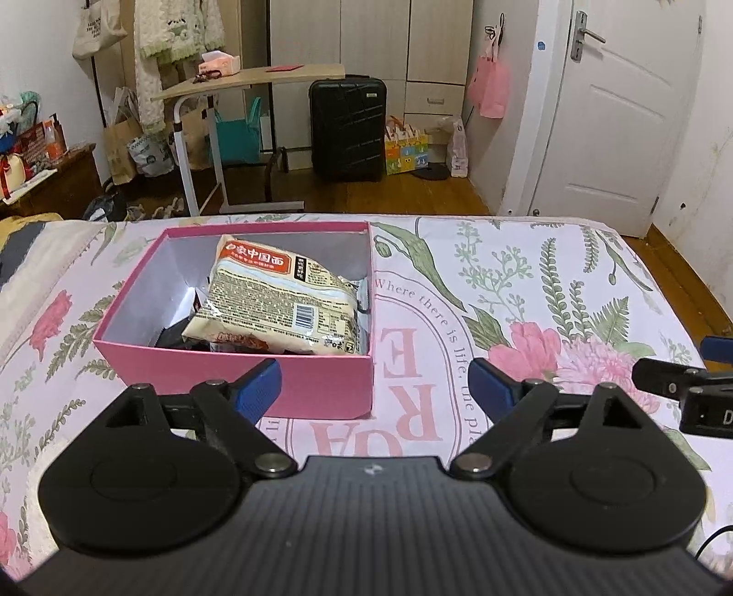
the spot at <381, 68> depth estimate:
1514 millimeters
estimated depth of the pink box near <320, 389>:
289 millimeters
the noodle pack near <278, 303> distance to camera:
294 millimeters
camera-to-spot at <467, 50> distance:
1482 millimeters
depth at the spot at <163, 353>:
260 millimeters
relative depth the spot at <557, 245> wrt the spot at <484, 313>:
133 millimeters
